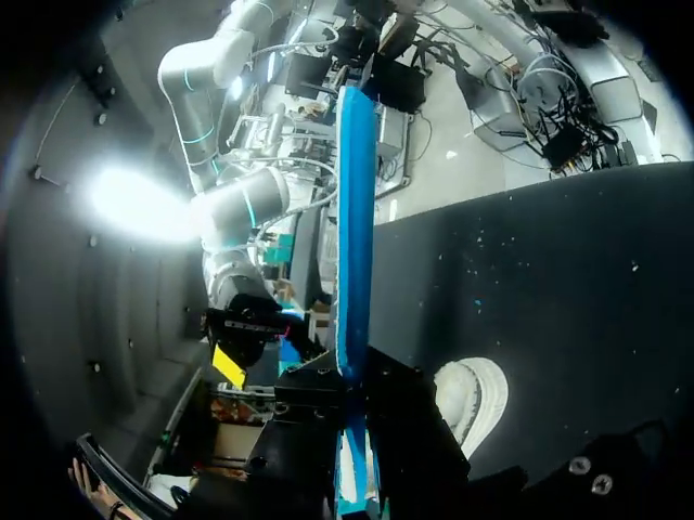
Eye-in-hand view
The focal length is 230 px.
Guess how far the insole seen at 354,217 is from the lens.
7.3 cm
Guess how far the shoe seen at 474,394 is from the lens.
15.5 cm
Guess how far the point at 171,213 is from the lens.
258.1 cm
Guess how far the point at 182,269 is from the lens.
408.6 cm
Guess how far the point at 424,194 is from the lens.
152.8 cm
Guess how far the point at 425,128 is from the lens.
155.9 cm
